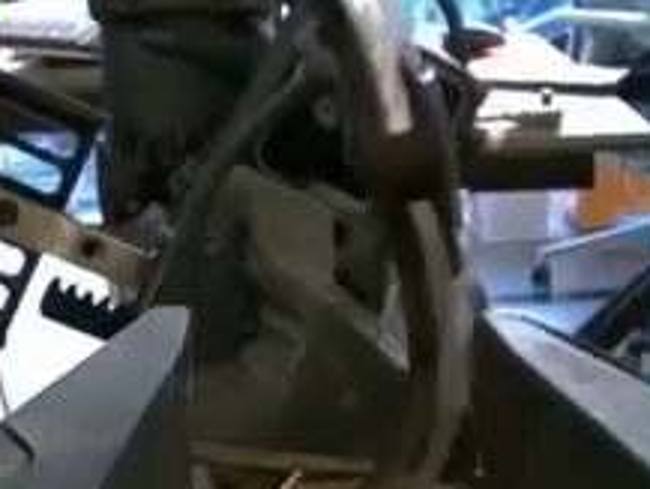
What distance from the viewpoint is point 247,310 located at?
0.202m

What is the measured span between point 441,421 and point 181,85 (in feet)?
0.539

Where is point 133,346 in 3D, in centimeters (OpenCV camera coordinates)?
(-1.9, 1.0, 9.3)

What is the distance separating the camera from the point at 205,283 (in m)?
0.202

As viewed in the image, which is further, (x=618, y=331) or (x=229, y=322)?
(x=618, y=331)

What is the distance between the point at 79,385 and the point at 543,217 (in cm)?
315.3

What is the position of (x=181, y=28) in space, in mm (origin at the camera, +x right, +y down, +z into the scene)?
(-43, -65, 285)

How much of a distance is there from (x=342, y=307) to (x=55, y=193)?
7.3cm

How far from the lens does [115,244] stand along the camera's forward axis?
211 millimetres

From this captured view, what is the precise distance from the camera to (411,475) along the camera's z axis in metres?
0.162

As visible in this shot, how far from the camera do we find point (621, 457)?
0.240ft

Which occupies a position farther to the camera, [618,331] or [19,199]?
[618,331]

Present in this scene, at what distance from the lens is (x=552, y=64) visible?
1239 millimetres

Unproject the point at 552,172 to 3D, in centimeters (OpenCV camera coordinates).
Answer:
(21.7, -7.1, 96.5)

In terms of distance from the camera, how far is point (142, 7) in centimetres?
28.1

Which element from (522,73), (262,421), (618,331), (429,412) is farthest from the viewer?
(522,73)

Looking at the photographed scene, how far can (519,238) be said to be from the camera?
315.9cm

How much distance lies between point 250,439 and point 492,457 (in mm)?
93

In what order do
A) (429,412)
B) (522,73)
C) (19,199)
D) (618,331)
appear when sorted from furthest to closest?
(522,73) > (618,331) > (19,199) > (429,412)

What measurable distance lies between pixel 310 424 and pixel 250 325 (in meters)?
0.032

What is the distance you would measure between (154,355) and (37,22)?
991 millimetres

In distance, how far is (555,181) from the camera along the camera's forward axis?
0.971m
